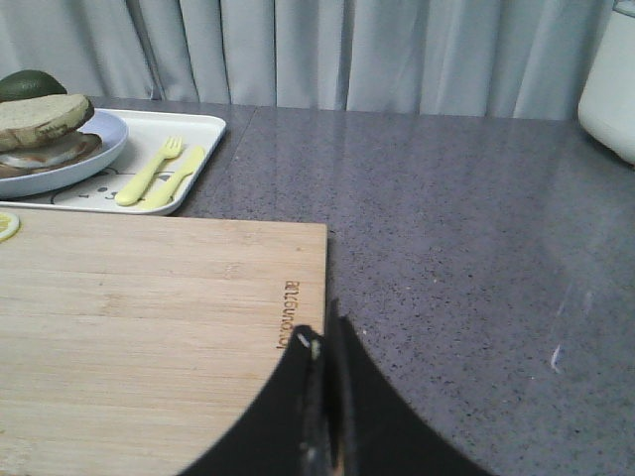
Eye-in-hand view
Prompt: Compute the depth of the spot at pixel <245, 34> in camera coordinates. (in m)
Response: 0.702

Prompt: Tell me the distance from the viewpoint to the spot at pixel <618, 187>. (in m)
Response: 0.554

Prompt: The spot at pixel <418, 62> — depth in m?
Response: 0.717

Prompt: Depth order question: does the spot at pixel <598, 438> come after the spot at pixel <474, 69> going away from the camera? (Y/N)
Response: N

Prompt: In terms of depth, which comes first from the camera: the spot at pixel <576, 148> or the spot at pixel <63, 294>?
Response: spot at pixel <63, 294>

